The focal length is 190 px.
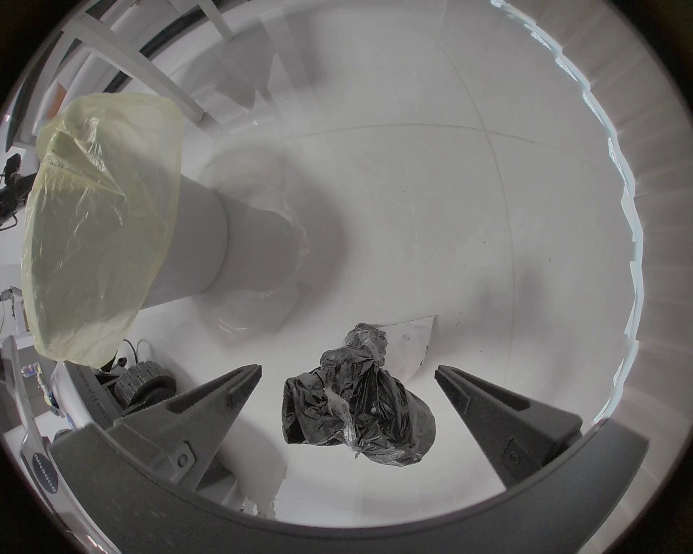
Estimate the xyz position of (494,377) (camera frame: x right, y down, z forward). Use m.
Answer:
(0.235, 0.157, 0.226)

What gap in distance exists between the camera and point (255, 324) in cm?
25.2

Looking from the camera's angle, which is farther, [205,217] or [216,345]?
[216,345]

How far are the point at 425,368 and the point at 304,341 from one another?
0.565 feet

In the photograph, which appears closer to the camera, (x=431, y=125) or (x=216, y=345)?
(x=431, y=125)

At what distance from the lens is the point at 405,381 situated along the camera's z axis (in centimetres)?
23.8

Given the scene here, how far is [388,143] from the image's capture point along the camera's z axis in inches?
8.70

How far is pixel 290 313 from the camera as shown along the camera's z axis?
9.68 inches

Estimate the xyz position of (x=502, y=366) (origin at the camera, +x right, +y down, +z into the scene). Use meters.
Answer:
(0.247, 0.139, 0.224)

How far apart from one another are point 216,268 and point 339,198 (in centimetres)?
19.8

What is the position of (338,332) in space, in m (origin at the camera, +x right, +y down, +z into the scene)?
(-0.009, 0.072, 0.242)

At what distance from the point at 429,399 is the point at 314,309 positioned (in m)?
0.218

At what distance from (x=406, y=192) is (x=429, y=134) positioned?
0.338ft

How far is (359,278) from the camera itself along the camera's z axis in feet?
0.772

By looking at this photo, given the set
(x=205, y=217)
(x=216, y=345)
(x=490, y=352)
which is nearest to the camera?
(x=205, y=217)

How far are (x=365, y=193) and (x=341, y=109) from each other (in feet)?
0.482

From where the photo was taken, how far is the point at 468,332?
22.7cm

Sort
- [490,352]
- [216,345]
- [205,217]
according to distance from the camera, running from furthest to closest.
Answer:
[216,345] → [490,352] → [205,217]

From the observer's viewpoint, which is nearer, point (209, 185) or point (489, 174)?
point (489, 174)

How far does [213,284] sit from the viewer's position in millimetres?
255

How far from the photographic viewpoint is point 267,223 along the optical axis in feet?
0.793

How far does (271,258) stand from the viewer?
24.4 cm

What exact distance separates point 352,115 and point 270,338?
347 mm
